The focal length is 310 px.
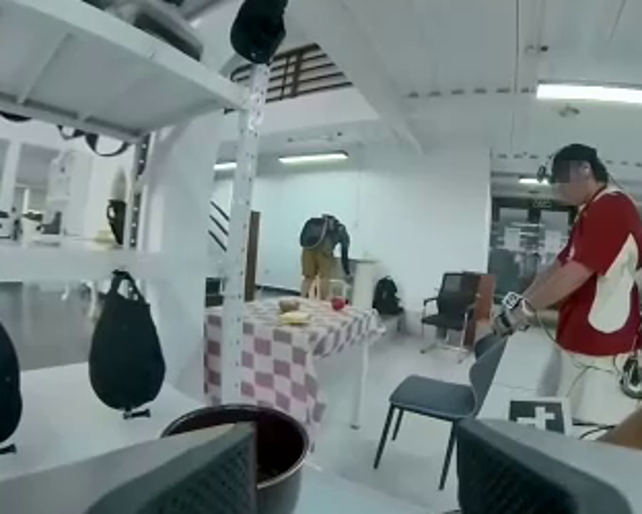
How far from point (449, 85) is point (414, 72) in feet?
1.319

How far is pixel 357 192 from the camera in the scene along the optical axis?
446.6 cm

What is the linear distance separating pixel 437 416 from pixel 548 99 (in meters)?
2.429

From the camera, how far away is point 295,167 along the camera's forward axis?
4893 millimetres

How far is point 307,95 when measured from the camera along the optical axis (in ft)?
12.414

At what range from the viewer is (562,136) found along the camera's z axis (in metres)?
3.021

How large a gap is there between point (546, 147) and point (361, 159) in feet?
8.560

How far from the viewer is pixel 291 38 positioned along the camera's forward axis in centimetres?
344.5

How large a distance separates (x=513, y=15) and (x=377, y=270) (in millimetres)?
3326

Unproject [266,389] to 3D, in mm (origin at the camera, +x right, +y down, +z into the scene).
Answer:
(-221, 519, 1161)

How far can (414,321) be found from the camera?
159.89 inches

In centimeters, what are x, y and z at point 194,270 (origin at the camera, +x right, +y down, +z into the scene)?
(-27.6, 2.8, 66.2)

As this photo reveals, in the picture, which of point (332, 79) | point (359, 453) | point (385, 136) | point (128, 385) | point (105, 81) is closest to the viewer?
point (128, 385)

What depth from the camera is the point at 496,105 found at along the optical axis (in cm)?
266.5

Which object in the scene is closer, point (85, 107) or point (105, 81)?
point (105, 81)

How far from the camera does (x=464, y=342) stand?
10.733 feet

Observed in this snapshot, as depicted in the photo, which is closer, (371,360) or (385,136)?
(371,360)

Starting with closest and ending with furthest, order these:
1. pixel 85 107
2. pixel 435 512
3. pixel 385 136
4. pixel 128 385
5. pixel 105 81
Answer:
1. pixel 435 512
2. pixel 128 385
3. pixel 105 81
4. pixel 85 107
5. pixel 385 136

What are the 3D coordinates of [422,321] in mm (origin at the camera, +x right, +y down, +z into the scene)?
(1156, 741, 3366)

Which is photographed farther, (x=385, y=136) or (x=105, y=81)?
(x=385, y=136)

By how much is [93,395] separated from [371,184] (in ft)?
13.644

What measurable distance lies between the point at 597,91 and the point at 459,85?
1.374 meters

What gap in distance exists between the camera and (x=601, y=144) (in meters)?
2.869
